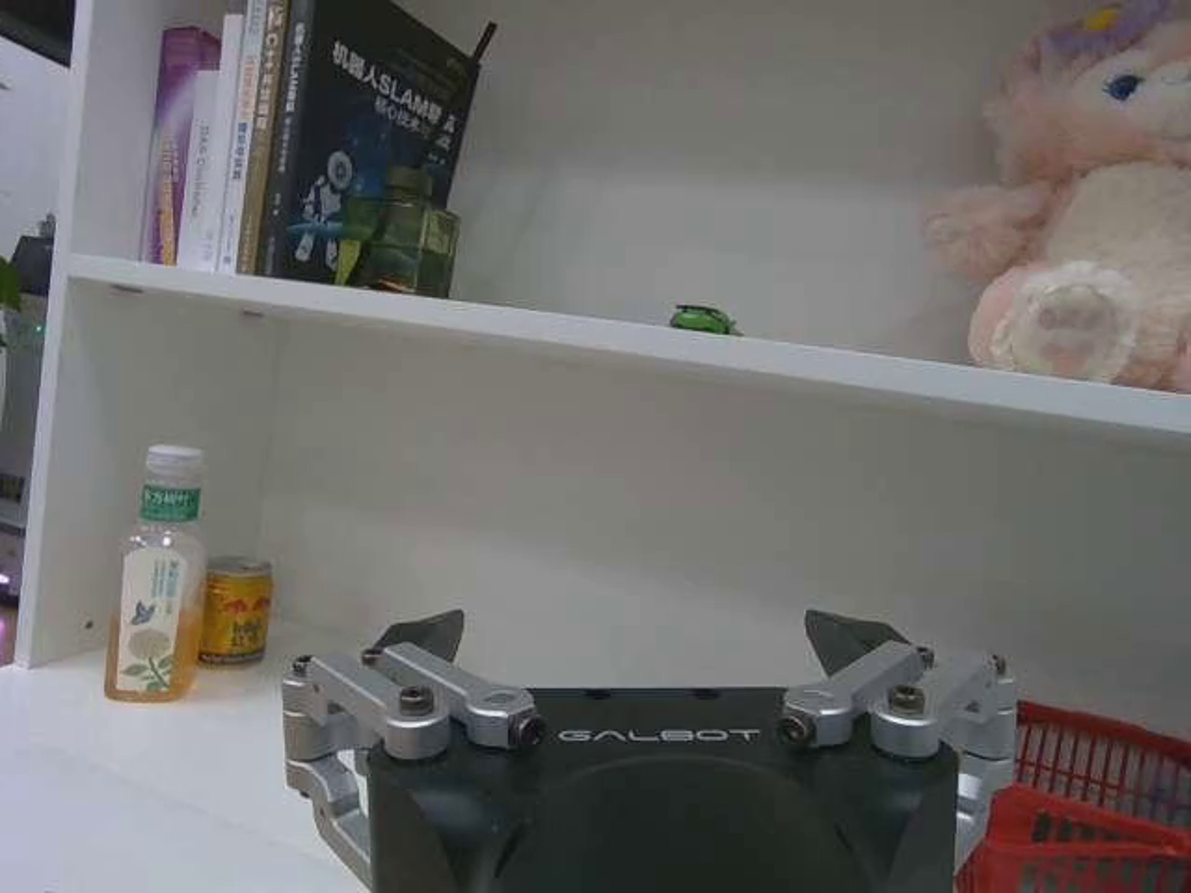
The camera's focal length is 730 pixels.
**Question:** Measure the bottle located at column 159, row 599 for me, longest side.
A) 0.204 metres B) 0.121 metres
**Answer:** A) 0.204 metres

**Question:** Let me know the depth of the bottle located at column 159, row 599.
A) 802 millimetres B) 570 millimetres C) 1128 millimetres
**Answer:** B) 570 millimetres

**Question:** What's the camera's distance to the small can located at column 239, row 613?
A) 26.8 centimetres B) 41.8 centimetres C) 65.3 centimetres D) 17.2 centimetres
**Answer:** C) 65.3 centimetres

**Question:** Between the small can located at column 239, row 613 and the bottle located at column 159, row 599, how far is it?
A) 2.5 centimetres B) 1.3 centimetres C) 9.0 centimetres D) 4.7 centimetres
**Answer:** C) 9.0 centimetres

